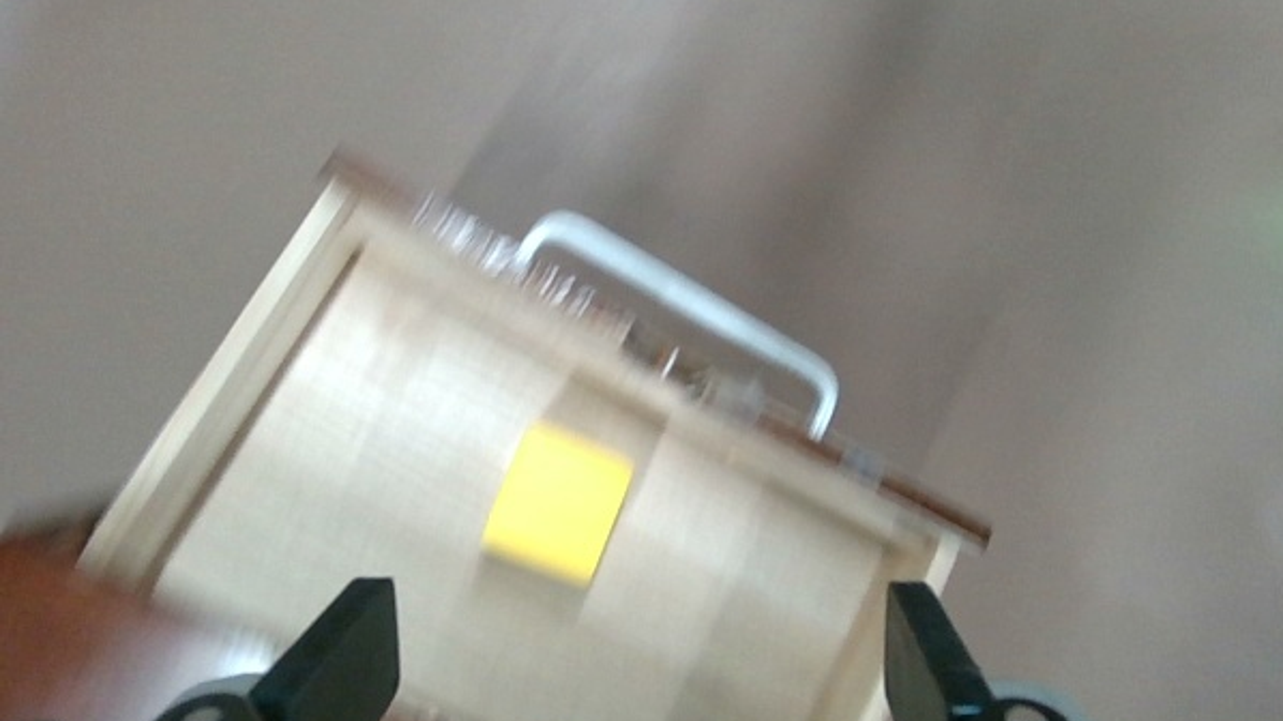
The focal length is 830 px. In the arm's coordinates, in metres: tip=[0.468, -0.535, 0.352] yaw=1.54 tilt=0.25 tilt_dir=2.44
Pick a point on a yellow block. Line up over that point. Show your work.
Yellow block: at (556, 505)
Where the gripper would land: (600, 503)
Gap right in the image: about -0.019 m
Gap up in the image: about 0.000 m
Image right, in the arm's axes = (cos(yaw), sin(yaw)) = (cos(1.54), sin(1.54)) = (0.031, 1.000)
Image up, in the arm's axes = (-sin(yaw), cos(yaw)) = (-1.000, 0.031)
Move = gap right * image right + gap up * image up = -0.019 * (0.031, 1.000) + 0.000 * (-1.000, 0.031) = (-0.001, -0.019) m
Goal = tip + move = (0.468, -0.535) + (-0.001, -0.019) = (0.467, -0.554) m
Distance to move = sqrt((-0.001)^2 + (-0.019)^2) = 0.019 m
Lined up to begin with (within 0.02 m)? 0.019 < 0.02, so yes
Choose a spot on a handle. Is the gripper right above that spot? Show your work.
Handle: at (687, 303)
Where the gripper would land: (600, 503)
Gap right in the image: about 0.063 m
Gap up in the image: about 0.106 m
Image right, in the arm's axes = (cos(yaw), sin(yaw)) = (cos(1.54), sin(1.54)) = (0.031, 1.000)
Image up, in the arm's axes = (-sin(yaw), cos(yaw)) = (-1.000, 0.031)
Move = gap right * image right + gap up * image up = 0.063 * (0.031, 1.000) + 0.106 * (-1.000, 0.031) = (-0.104, 0.066) m
Goal = tip + move = (0.468, -0.535) + (-0.104, 0.066) = (0.364, -0.469) m
Distance to move = sqrt((-0.104)^2 + 0.066^2) = 0.123 m
Lined up (within 0.02 m)? 0.123 >= 0.02, so no
